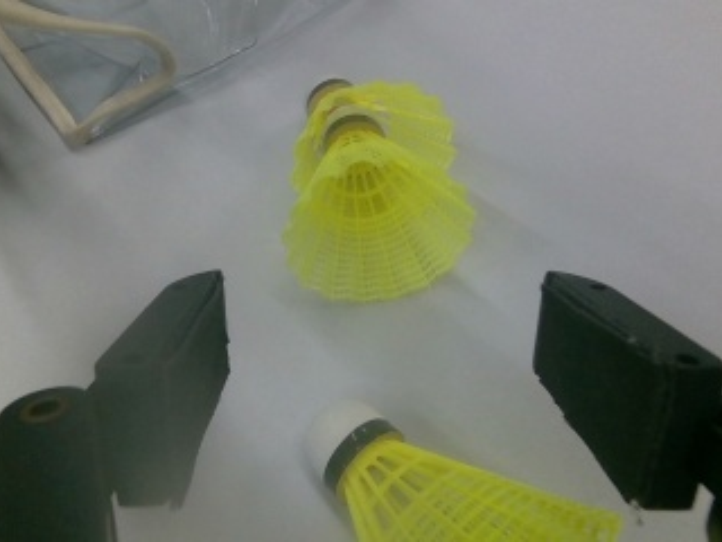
Prompt: Tell me which of pixel (98, 188) and pixel (165, 518) is more distant from the lens.
Response: pixel (98, 188)

Prompt: Tell me which of pixel (163, 30) and pixel (445, 86) is more distant from the lens.
Response: pixel (163, 30)

Prompt: Tell me which of pixel (145, 391) and pixel (614, 278) is more distant from the lens.
Response: pixel (614, 278)

